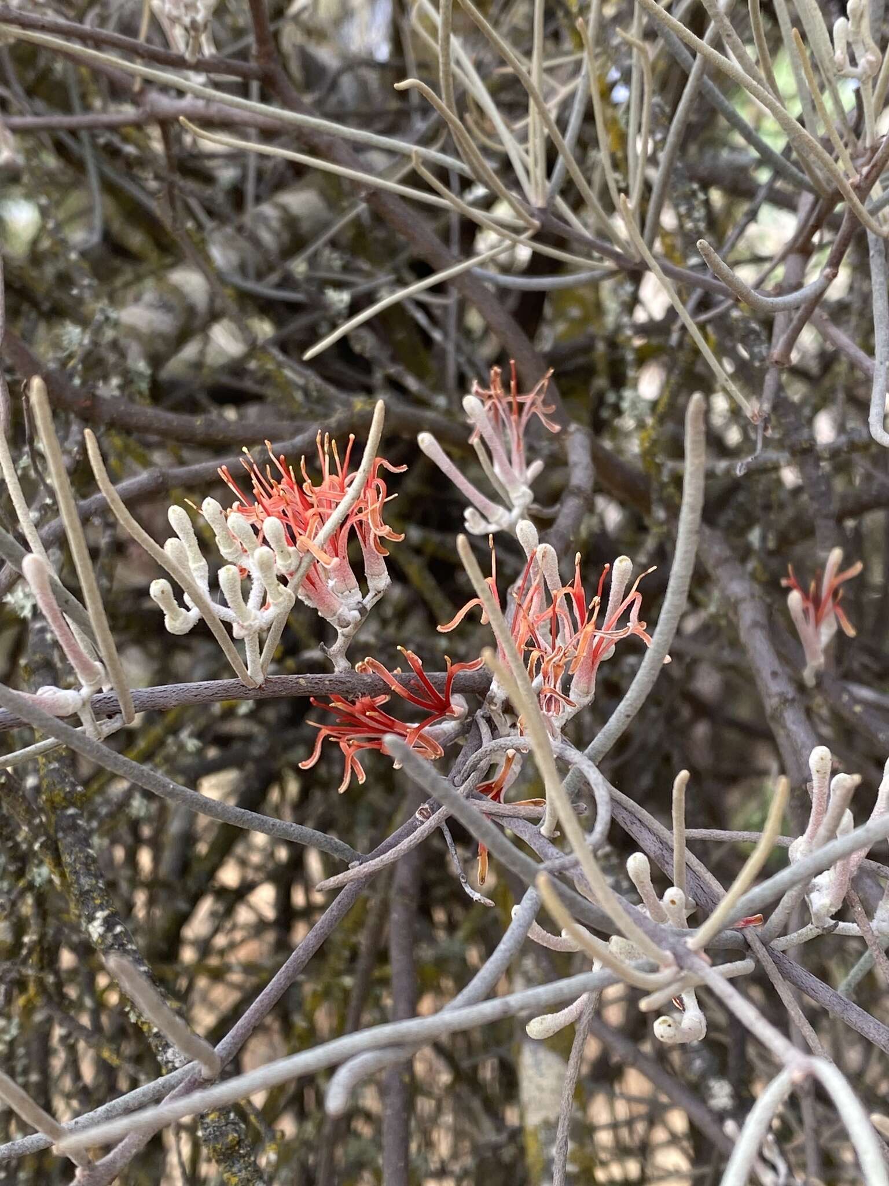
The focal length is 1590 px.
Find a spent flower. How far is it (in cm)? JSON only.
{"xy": [498, 450], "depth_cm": 31.6}
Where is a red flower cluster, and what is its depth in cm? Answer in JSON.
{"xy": [564, 626], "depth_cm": 26.3}
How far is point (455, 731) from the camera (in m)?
0.262
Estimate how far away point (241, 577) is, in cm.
24.6
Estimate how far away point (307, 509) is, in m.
0.274
